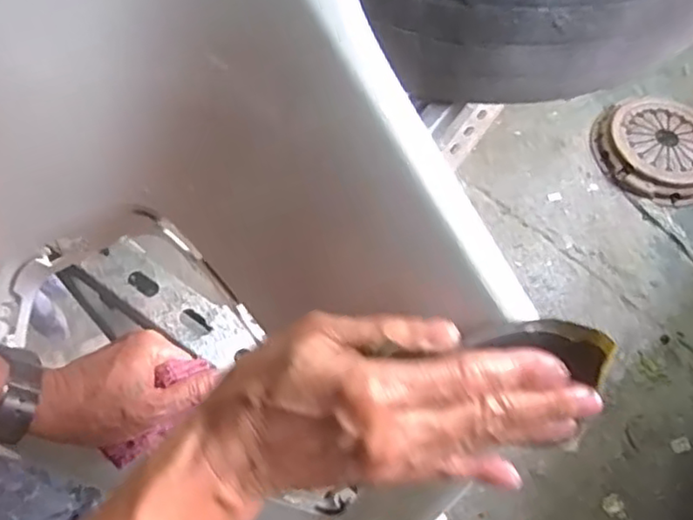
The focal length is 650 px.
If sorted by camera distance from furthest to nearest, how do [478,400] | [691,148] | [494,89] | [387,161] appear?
1. [691,148]
2. [494,89]
3. [387,161]
4. [478,400]

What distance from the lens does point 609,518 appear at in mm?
1161

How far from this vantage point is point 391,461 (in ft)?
0.92

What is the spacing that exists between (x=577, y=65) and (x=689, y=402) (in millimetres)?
891

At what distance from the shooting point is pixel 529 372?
0.950 ft

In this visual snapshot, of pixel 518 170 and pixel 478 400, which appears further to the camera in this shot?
pixel 518 170

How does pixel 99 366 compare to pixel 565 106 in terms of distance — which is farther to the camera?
pixel 565 106

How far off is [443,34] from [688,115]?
1259 millimetres

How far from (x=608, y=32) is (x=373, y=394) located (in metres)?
0.40

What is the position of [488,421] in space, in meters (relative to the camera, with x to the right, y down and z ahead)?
(0.062, 0.071, 0.286)

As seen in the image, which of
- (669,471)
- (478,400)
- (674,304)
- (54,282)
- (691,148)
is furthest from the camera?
(691,148)

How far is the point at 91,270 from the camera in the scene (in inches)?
20.27

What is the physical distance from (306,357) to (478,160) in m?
1.34

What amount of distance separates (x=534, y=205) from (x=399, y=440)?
128.7cm

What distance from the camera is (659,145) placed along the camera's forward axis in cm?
149.0

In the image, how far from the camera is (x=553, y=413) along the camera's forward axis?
0.974ft

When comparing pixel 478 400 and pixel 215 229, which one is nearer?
pixel 478 400

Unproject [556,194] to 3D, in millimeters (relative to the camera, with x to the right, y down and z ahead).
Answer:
(479, -150, 1494)

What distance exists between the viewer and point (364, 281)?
0.35 meters

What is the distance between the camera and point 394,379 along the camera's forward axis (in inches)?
10.62

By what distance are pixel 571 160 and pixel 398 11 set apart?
1.14 meters

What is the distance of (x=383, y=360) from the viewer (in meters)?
0.27

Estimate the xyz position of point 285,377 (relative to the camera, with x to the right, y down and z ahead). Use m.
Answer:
(-0.026, 0.049, 0.272)
